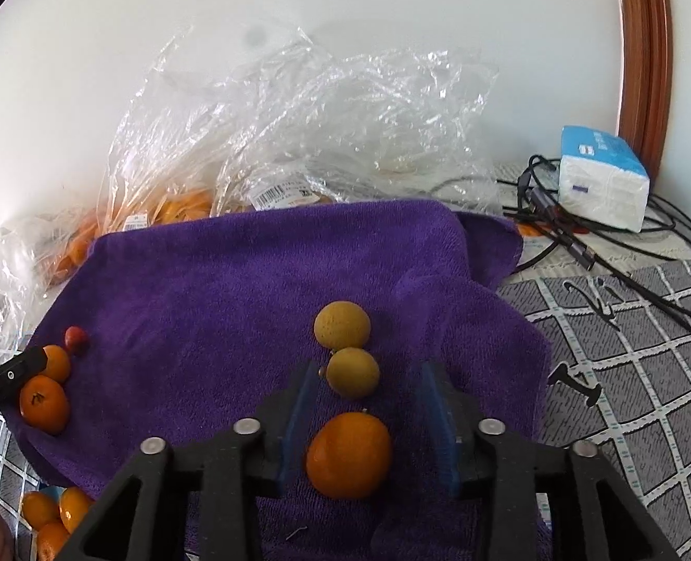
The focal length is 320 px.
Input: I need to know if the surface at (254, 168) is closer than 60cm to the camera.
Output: Yep.
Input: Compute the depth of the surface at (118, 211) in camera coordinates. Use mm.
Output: 310mm.
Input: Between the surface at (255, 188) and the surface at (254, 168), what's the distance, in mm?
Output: 30mm.
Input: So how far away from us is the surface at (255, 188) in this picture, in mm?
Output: 258mm.
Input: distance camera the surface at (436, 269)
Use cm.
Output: 16.3cm.
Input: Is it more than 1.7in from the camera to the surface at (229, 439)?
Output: Yep.
